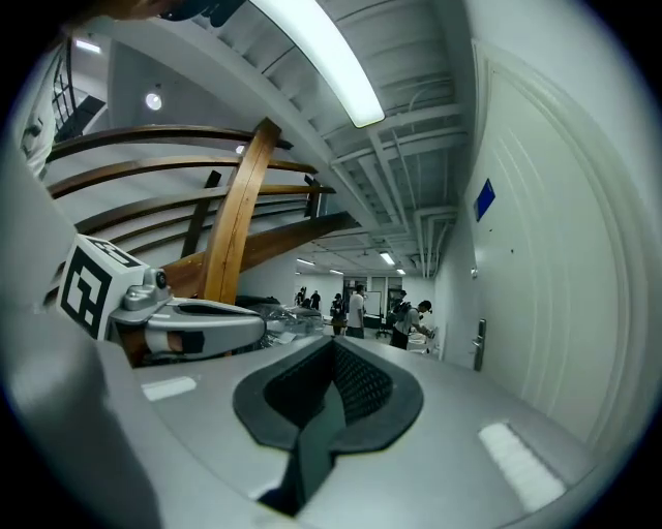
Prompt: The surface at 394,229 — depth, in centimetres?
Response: 229.6 cm

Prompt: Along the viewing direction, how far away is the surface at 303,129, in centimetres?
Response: 95.0 cm

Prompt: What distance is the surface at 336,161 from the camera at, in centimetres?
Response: 121.6 cm

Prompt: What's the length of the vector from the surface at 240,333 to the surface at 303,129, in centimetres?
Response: 134.7 cm

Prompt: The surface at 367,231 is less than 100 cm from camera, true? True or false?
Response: false

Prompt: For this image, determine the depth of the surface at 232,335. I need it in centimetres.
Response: 11.9 cm

